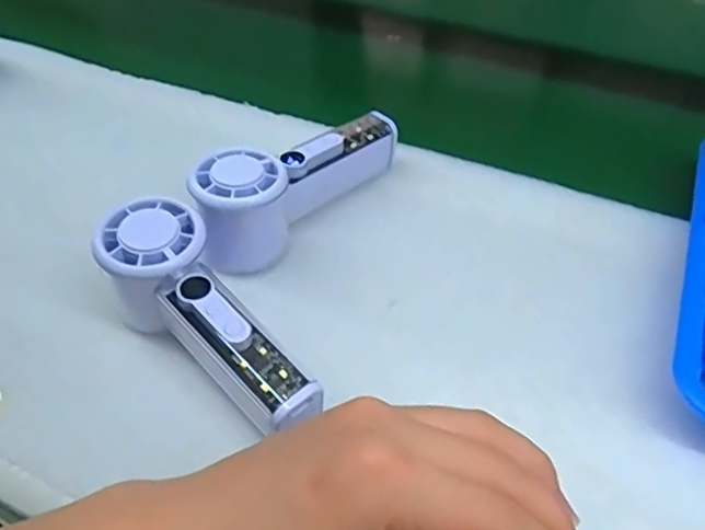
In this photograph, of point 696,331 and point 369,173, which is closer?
point 696,331

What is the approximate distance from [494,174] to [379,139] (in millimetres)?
90

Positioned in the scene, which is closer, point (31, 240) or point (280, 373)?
point (280, 373)

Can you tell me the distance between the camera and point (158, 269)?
1.033 feet

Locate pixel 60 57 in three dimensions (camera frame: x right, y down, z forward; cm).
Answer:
(-27.1, -19.3, 57.7)

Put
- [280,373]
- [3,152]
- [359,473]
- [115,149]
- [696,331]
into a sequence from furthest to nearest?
[115,149], [3,152], [696,331], [280,373], [359,473]

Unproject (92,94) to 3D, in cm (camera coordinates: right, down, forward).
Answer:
(-25.6, -16.7, 61.0)

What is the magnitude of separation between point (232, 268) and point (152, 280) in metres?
0.067

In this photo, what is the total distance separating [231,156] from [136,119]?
33.0cm

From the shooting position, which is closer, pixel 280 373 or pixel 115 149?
pixel 280 373

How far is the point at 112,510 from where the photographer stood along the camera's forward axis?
0.727 feet

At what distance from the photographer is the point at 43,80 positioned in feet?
1.887

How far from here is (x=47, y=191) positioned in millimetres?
641

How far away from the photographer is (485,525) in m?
0.192

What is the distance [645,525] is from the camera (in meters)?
0.288

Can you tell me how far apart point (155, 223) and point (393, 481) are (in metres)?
0.205

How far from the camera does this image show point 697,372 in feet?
1.051

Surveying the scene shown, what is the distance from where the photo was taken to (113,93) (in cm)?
62.9

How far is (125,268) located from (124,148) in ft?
1.280

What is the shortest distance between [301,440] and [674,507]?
19.6 cm

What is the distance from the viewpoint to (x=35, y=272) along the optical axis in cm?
67.2

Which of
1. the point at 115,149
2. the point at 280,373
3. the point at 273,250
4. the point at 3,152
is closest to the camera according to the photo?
the point at 280,373

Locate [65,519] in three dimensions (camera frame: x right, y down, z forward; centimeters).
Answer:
(-10.4, 9.2, 22.5)
